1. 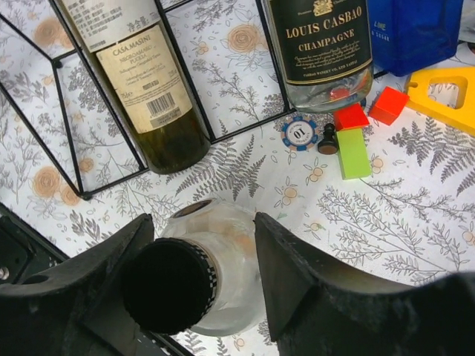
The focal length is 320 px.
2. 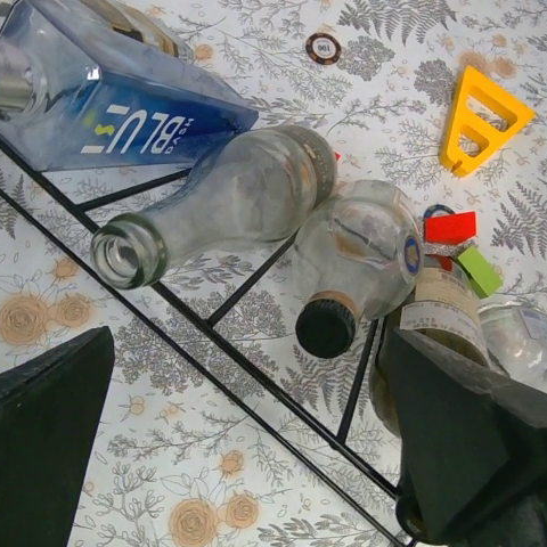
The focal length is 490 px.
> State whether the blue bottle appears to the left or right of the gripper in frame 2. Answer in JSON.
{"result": "left"}
